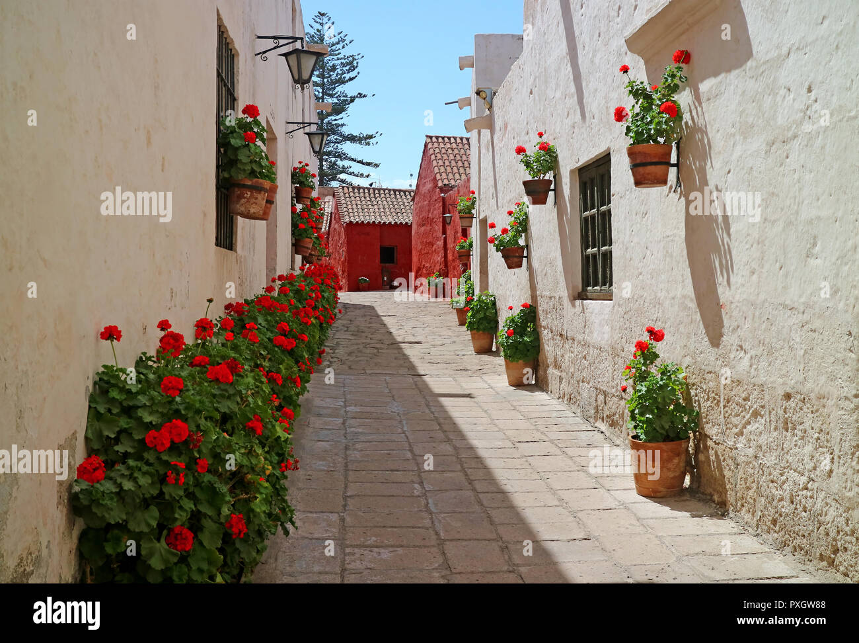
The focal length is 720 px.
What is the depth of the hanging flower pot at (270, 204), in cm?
581.6
